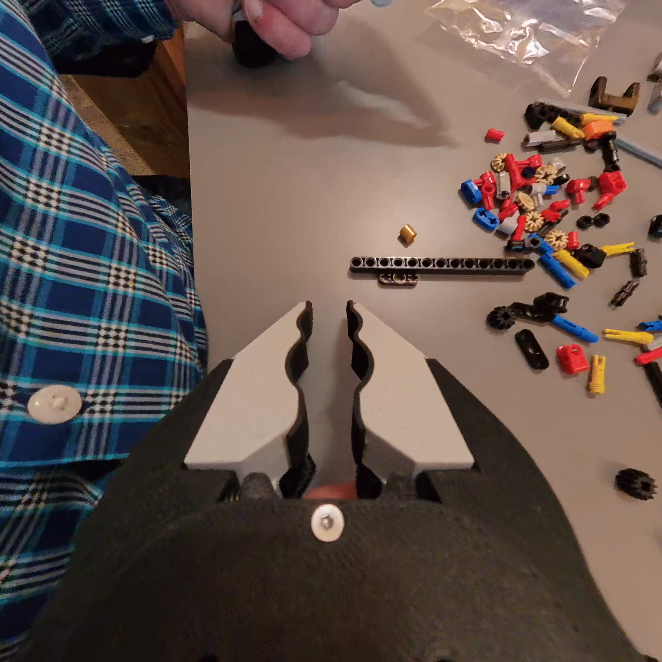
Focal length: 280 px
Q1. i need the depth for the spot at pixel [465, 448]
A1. about 6.6cm

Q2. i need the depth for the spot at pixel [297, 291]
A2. about 16.8cm

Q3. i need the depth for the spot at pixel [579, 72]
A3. about 18.6cm

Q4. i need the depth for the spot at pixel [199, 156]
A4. about 19.0cm

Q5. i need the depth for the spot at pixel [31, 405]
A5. about 7.6cm

